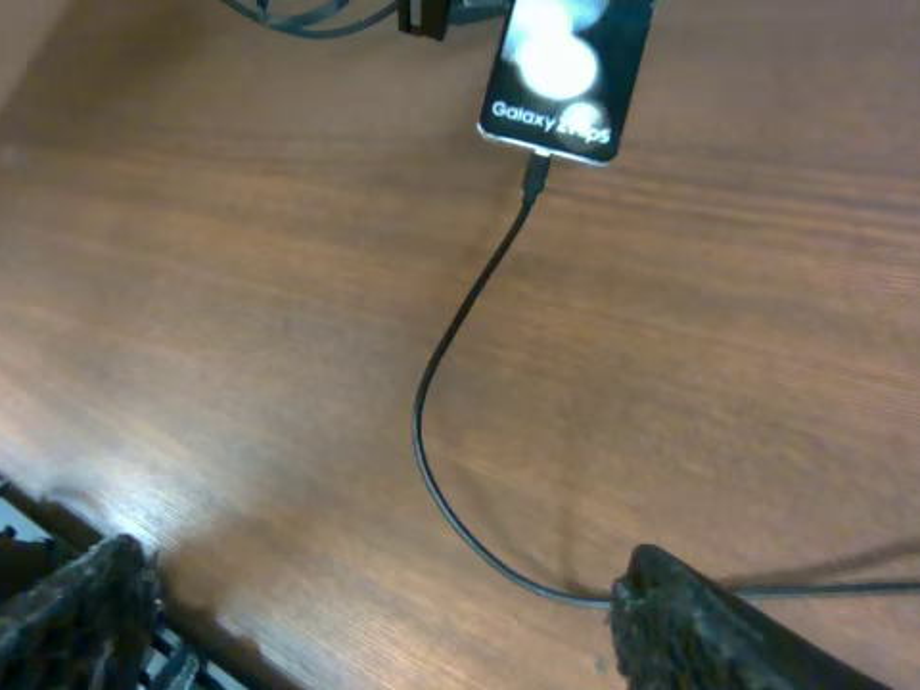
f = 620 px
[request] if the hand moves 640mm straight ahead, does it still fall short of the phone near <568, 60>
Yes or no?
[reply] no
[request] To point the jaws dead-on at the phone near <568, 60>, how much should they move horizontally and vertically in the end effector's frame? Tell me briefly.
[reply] Approximately 86mm to the right and 71mm up.
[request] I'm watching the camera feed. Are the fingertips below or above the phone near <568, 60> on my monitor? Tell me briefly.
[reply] The fingertips appear below the phone near <568, 60> in the shot.
